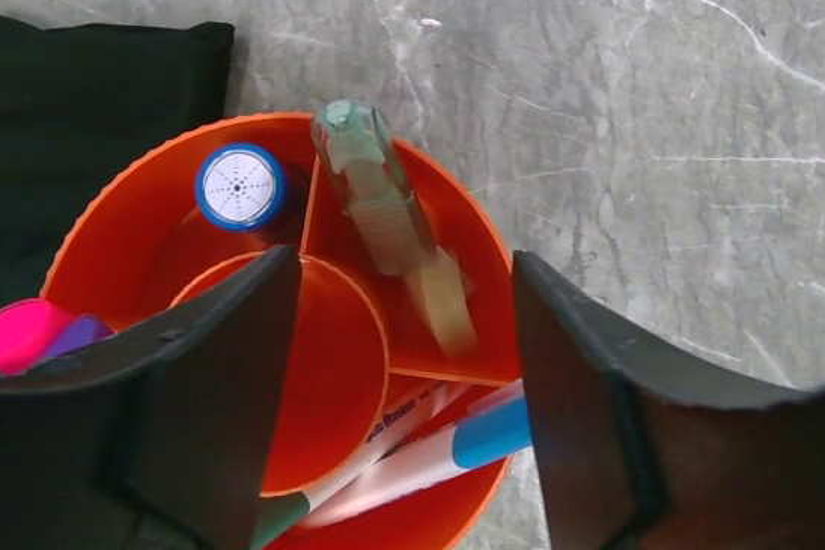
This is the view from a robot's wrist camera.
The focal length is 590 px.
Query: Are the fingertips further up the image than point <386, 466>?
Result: yes
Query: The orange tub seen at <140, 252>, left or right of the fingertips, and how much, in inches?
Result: left: 4 in
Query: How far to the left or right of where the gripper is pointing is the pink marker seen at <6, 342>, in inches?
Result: left: 4 in
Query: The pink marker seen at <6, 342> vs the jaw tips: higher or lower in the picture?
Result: lower
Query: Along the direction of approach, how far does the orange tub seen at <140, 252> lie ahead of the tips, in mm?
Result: about 33 mm
